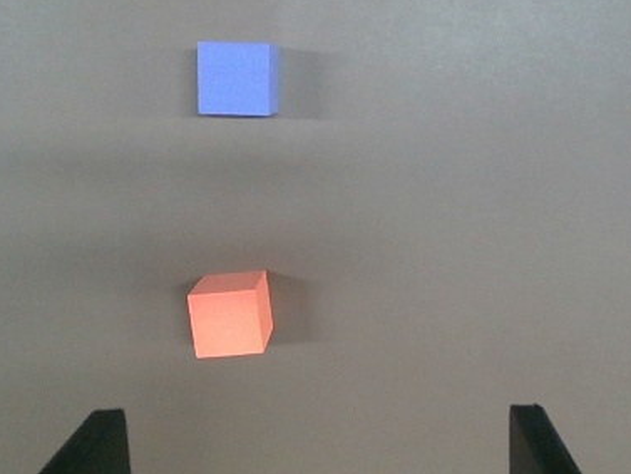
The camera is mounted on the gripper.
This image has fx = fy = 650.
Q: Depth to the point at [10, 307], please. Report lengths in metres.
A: 0.674 m
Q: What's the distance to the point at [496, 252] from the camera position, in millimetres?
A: 618 mm
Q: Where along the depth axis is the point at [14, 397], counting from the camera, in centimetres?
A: 69.9 cm
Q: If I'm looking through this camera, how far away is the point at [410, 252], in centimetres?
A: 62.5 cm
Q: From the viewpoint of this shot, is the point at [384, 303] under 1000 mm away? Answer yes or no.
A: yes
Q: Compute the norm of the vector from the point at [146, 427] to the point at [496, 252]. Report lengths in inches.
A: 15.7 in
